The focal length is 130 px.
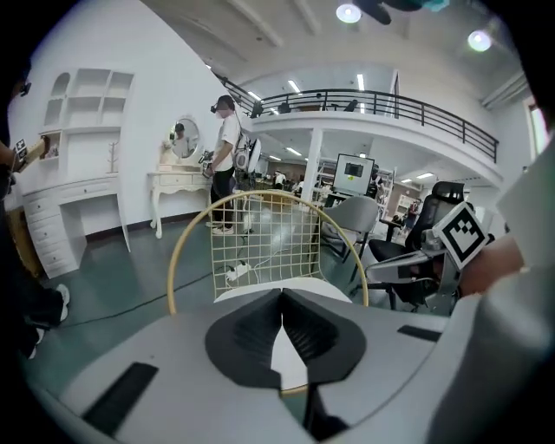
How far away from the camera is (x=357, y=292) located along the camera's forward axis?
1.01 m

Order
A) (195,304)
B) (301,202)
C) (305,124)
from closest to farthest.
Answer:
1. (301,202)
2. (195,304)
3. (305,124)

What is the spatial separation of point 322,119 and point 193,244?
3.88 metres

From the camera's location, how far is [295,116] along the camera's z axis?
301.5cm

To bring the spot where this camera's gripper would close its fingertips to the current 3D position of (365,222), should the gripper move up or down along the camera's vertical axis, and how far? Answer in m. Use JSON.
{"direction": "up", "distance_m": 0.070}

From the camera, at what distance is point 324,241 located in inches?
75.24

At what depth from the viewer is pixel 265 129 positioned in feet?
12.12

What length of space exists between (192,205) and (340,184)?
216.8 cm

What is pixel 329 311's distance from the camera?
72 mm

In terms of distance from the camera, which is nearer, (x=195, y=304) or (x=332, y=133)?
(x=195, y=304)

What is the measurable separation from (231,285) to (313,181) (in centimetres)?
320.1

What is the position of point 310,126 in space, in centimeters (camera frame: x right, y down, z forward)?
(86.9, -263.1, 296.3)

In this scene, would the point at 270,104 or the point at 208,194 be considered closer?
the point at 208,194

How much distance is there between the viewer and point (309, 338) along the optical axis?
74mm

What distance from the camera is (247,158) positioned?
4.552 feet

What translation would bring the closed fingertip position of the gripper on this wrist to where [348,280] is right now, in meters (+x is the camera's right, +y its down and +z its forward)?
(0.706, 0.518, 1.080)

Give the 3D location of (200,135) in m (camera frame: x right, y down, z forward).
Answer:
(-1.177, -1.356, 1.599)

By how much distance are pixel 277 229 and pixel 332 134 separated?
3.39m

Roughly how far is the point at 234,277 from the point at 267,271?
0.30 meters

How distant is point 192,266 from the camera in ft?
3.29

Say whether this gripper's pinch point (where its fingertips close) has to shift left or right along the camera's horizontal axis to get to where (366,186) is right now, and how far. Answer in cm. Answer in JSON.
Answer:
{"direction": "right", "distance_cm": 98.1}

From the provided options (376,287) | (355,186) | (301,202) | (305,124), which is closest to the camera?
(301,202)

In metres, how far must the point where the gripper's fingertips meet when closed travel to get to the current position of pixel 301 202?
0.39

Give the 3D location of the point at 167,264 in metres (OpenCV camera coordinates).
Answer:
(-0.972, 0.355, 0.928)

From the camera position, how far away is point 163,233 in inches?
52.95

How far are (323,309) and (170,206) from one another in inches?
87.07

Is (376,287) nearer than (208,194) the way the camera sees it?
Yes
